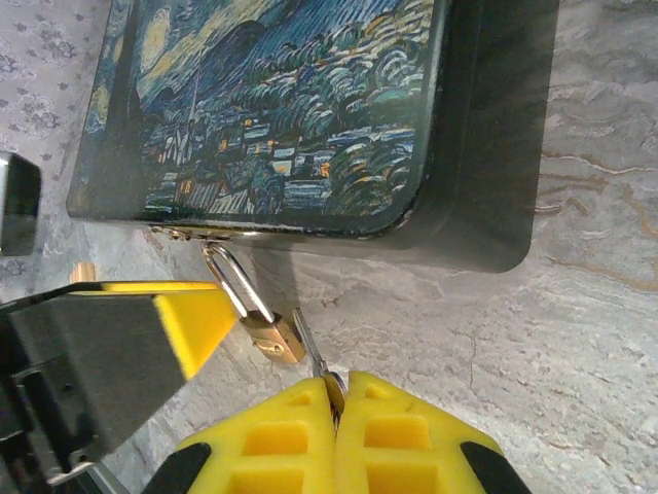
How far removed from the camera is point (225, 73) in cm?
13.9

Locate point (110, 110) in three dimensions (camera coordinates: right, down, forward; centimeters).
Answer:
(-12.2, -7.5, 22.0)

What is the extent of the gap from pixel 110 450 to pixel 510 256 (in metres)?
0.15

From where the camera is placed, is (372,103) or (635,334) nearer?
(372,103)

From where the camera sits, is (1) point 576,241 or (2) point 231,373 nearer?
(1) point 576,241

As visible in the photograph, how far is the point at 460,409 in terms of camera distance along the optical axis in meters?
0.15

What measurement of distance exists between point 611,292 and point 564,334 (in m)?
0.02

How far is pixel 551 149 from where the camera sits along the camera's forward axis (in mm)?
148

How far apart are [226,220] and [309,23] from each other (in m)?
0.06

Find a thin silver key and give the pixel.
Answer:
(311, 348)

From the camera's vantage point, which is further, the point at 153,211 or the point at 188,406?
the point at 188,406

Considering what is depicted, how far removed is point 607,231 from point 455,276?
0.178ft

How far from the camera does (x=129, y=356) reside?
13.6 centimetres

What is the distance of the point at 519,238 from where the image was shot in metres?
0.14

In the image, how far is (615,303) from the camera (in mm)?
127

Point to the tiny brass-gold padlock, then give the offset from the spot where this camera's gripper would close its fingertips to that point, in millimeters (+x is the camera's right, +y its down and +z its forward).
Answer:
[271, 338], offset (-30, 9, 103)

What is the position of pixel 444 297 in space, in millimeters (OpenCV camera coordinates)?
(47, 21, 165)

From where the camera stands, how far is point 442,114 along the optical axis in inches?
3.19

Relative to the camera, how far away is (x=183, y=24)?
172 millimetres
